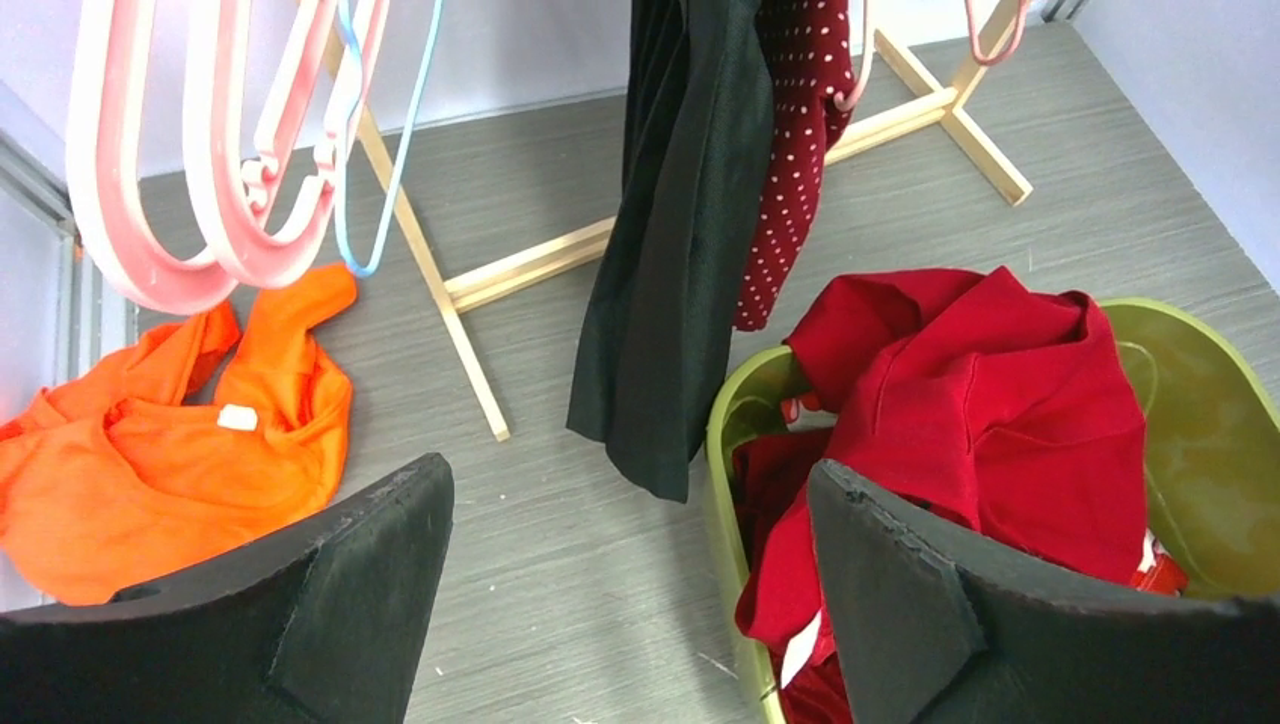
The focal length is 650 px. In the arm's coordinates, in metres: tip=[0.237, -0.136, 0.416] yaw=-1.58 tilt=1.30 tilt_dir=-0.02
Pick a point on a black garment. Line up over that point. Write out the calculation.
Black garment: pixel (699, 91)
Going straight down, the gripper lands at: (603, 601)
Offset right in the picture ≈ 0.027 m
Offset up in the picture ≈ 0.147 m
Picture right, in the arm's axes = (cos(yaw), sin(yaw)) = (cos(-1.58), sin(-1.58)) = (-0.009, -1.000)
Picture up, in the arm's axes = (-sin(yaw), cos(yaw)) = (1.000, -0.009)
Move = offset right × picture right + offset up × picture up = 0.027 × (-0.009, -1.000) + 0.147 × (1.000, -0.009) = (0.147, -0.028) m
New position = tip + move = (0.237, -0.136) + (0.147, -0.028) = (0.384, -0.164) m
Distance to move = √(0.147² + (-0.028)²) = 0.150 m
Lined up before the move (within 0.02 m)? 0.150 ≥ 0.02, so no
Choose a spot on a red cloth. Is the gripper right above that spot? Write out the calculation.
Red cloth: pixel (962, 365)
Going straight down, the gripper lands at: (603, 601)
Offset right in the picture ≈ 0.183 m
Offset up in the picture ≈ 0.097 m
Picture right, in the arm's axes = (cos(yaw), sin(yaw)) = (cos(-1.58), sin(-1.58)) = (-0.009, -1.000)
Picture up, in the arm's axes = (-sin(yaw), cos(yaw)) = (1.000, -0.009)
Move = offset right × picture right + offset up × picture up = 0.183 × (-0.009, -1.000) + 0.097 × (1.000, -0.009) = (0.095, -0.184) m
New position = tip + move = (0.237, -0.136) + (0.095, -0.184) = (0.332, -0.320) m
Distance to move = √(0.095² + (-0.184)²) = 0.207 m
Lined up (within 0.02 m)? 0.207 ≥ 0.02, so no
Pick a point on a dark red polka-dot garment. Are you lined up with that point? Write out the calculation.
Dark red polka-dot garment: pixel (802, 79)
Going straight down, the gripper lands at: (603, 601)
Offset right in the picture ≈ 0.087 m
Offset up in the picture ≈ 0.214 m
Picture right, in the arm's axes = (cos(yaw), sin(yaw)) = (cos(-1.58), sin(-1.58)) = (-0.009, -1.000)
Picture up, in the arm's axes = (-sin(yaw), cos(yaw)) = (1.000, -0.009)
Move = offset right × picture right + offset up × picture up = 0.087 × (-0.009, -1.000) + 0.214 × (1.000, -0.009) = (0.213, -0.089) m
New position = tip + move = (0.237, -0.136) + (0.213, -0.089) = (0.450, -0.225) m
Distance to move = √(0.213² + (-0.089)²) = 0.231 m
Lined up (within 0.02 m)? 0.231 ≥ 0.02, so no
